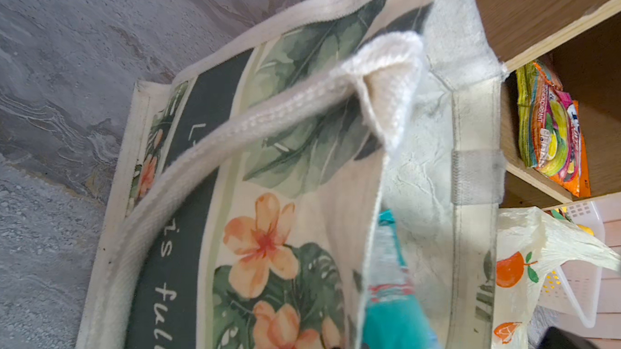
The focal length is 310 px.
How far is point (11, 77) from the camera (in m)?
0.238
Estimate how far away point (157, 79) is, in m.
0.303
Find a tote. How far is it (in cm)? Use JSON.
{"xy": [233, 308], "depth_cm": 12.3}
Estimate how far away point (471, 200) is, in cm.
22.7
